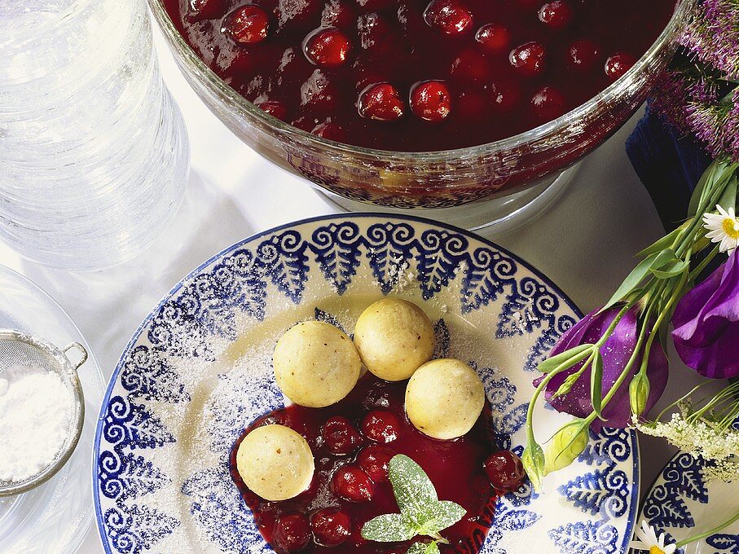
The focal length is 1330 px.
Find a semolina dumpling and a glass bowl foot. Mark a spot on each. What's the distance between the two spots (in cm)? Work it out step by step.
Semolina dumpling: pixel (315, 364), depth ≈ 57.6 cm
Glass bowl foot: pixel (480, 209), depth ≈ 62.4 cm
Difference in the image plane ≈ 10.2 cm
Depth difference = 62.4 - 57.6 = 4.8 cm
Straight-line distance = √(difference in the image plane² + depth difference²) = √(10.2² + 4.8²) = 11.3 cm
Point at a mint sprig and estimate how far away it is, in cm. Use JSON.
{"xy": [415, 525], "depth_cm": 57.4}
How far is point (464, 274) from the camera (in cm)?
60.2
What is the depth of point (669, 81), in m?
0.517
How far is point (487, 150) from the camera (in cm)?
47.5
